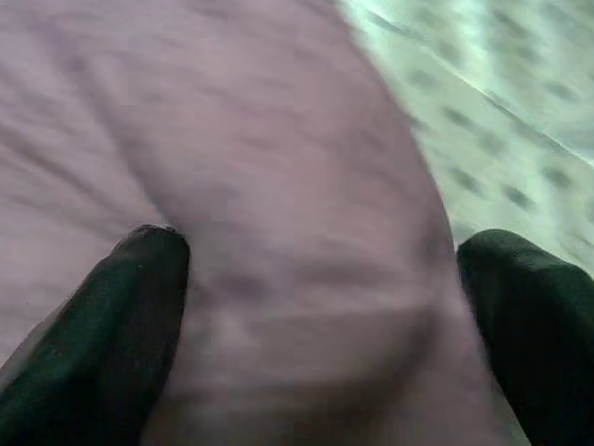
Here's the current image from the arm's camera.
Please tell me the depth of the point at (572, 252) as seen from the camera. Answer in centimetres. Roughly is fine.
12 centimetres
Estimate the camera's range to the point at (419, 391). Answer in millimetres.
86 millimetres
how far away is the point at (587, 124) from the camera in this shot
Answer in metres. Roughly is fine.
0.14 metres
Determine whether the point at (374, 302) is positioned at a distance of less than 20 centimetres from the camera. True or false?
true
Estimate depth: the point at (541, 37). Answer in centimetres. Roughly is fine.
15 centimetres
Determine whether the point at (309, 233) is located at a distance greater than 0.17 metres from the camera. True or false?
false
